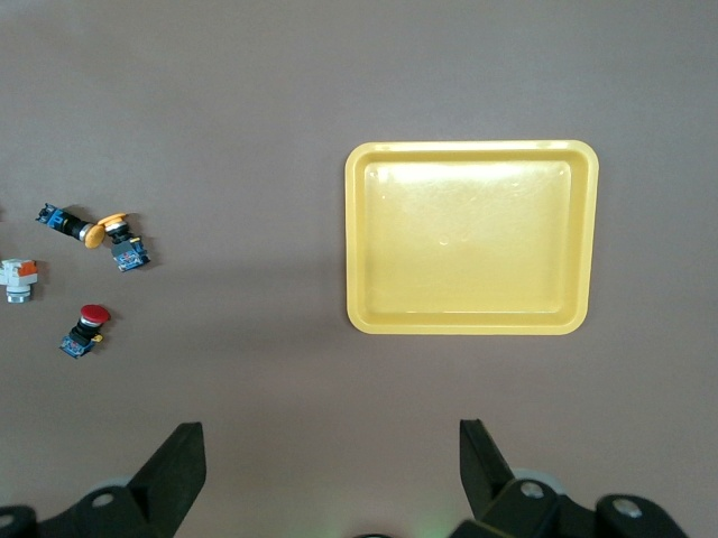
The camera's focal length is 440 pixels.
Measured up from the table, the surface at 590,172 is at 2.4 centimeters.
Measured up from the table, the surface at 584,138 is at 0.0 centimeters.
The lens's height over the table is 61.7 centimeters.
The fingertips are 46.7 centimeters off the table.
